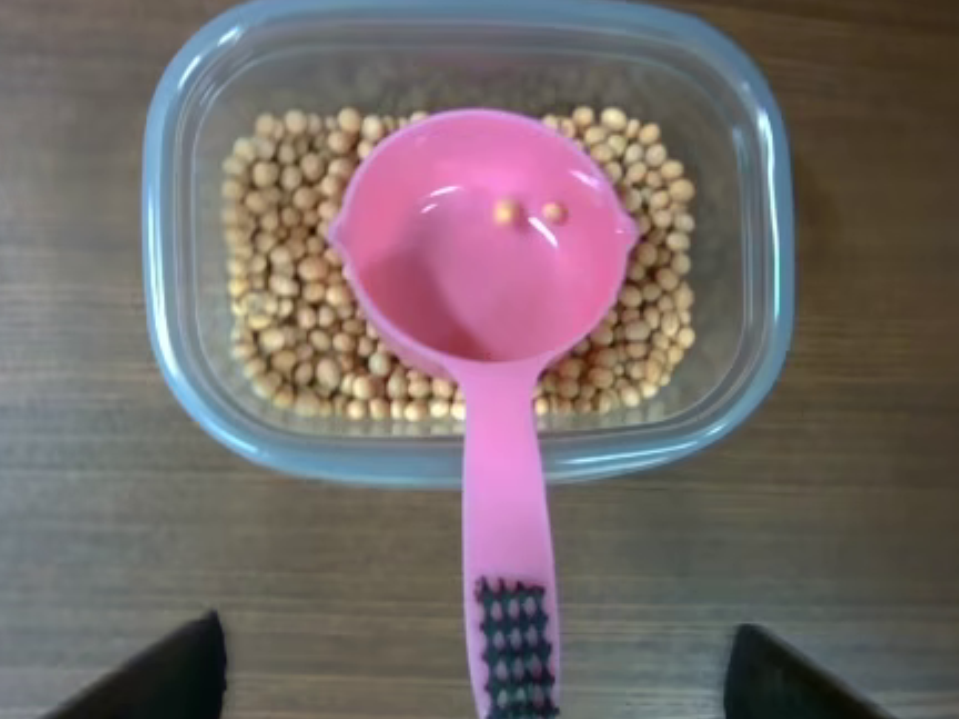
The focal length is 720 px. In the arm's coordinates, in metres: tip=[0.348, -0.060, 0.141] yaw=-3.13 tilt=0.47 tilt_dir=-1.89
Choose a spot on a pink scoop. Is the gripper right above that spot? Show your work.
Pink scoop: at (487, 294)
Where the gripper would land: (406, 502)
Error right in the picture ≈ 0.019 m
Error up in the picture ≈ 0.064 m
Picture right, in the arm's axes = (cos(yaw), sin(yaw)) = (cos(-3.13), sin(-3.13)) = (-1.000, -0.012)
Picture up, in the arm's axes = (-sin(yaw), cos(yaw)) = (0.012, -1.000)
Move = error right * picture right + error up * picture up = 0.019 * (-1.000, -0.012) + 0.064 * (0.012, -1.000) = (-0.018, -0.064) m
New position = tip + move = (0.348, -0.060) + (-0.018, -0.064) = (0.330, -0.124) m
Distance to move = sqrt((-0.018)^2 + (-0.064)^2) = 0.066 m
Lined up (within 0.02 m)? 0.066 >= 0.02, so no
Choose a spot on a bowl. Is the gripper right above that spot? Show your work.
Bowl: at (398, 54)
Where the gripper would land: (406, 502)
Error right in the picture ≈ -0.007 m
Error up in the picture ≈ 0.123 m
Picture right, in the arm's axes = (cos(yaw), sin(yaw)) = (cos(-3.13), sin(-3.13)) = (-1.000, -0.012)
Picture up, in the arm's axes = (-sin(yaw), cos(yaw)) = (0.012, -1.000)
Move = error right * picture right + error up * picture up = -0.007 * (-1.000, -0.012) + 0.123 * (0.012, -1.000) = (0.008, -0.123) m
New position = tip + move = (0.348, -0.060) + (0.008, -0.123) = (0.356, -0.183) m
Distance to move = sqrt(0.008^2 + (-0.123)^2) = 0.123 m
Lined up (within 0.02 m)? 0.123 >= 0.02, so no
